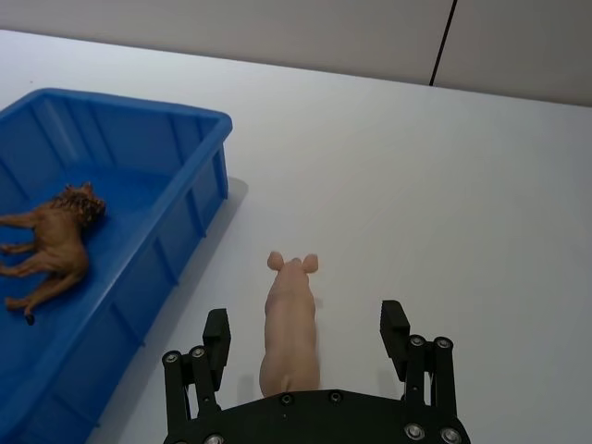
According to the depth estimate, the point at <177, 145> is 12.2 inches from the camera.
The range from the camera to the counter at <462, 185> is 13.6 inches.
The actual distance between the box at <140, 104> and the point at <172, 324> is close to 7.0 inches.
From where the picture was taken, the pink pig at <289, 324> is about 7.2 inches away.
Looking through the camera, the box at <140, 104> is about 11.6 inches away.
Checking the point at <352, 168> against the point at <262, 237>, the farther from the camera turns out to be the point at <352, 168>.
